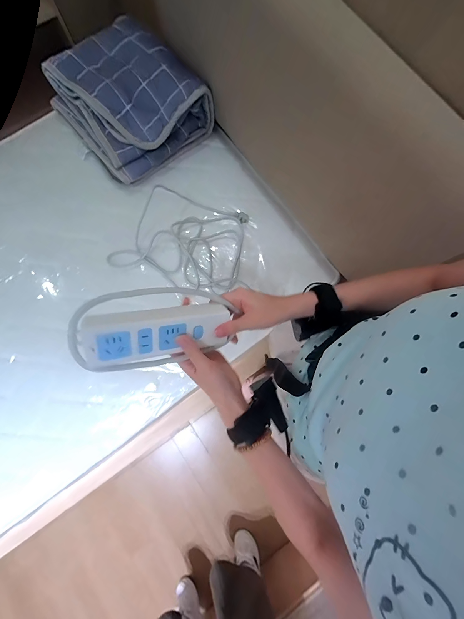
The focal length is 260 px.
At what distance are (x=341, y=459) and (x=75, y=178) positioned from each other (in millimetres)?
1114

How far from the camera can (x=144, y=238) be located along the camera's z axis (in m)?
0.871

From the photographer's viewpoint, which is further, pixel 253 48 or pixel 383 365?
pixel 253 48

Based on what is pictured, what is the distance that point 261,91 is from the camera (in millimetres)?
684

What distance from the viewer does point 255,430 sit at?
0.329 m

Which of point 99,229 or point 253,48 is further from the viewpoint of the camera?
point 99,229

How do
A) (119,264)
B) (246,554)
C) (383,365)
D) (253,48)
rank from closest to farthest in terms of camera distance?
(383,365)
(253,48)
(119,264)
(246,554)

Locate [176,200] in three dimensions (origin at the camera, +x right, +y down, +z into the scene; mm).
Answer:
(-186, -363, 855)

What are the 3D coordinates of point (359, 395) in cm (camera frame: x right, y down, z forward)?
(10.8, 7.2, 21.7)

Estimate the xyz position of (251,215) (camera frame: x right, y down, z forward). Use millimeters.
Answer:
(64, -312, 858)

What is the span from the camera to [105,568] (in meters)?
1.180

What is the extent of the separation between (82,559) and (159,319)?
64.05 inches

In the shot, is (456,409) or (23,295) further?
(23,295)

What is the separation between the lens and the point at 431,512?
14.4 cm

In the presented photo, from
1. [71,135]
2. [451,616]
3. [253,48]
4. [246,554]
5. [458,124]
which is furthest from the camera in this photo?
[246,554]

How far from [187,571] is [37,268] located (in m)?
1.356

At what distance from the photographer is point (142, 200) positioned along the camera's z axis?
0.861m

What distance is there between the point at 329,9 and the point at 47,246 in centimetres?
94.8

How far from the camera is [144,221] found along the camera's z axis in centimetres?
86.6

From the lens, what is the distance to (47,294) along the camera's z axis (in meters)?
0.826

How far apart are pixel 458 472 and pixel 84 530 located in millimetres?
1663

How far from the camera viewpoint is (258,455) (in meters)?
0.318

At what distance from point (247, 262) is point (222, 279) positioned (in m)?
0.098
